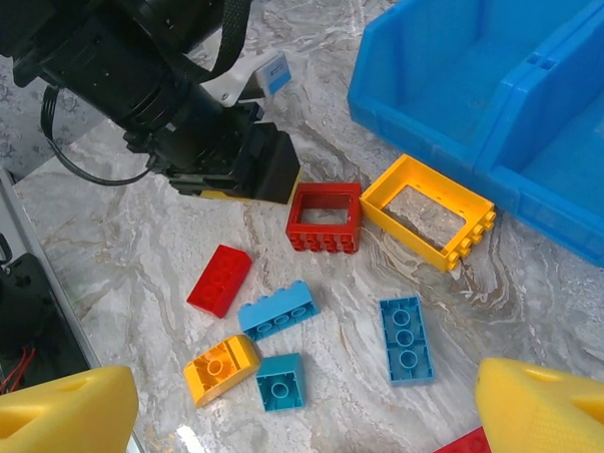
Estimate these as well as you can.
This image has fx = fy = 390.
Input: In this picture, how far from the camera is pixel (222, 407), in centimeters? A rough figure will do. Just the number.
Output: 32
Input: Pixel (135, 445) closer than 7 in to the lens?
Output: No
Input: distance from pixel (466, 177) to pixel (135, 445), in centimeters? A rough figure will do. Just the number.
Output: 36
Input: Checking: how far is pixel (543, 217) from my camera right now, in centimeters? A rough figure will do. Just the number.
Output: 30
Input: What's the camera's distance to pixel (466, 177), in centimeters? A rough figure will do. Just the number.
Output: 34
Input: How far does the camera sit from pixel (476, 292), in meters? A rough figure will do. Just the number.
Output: 0.32
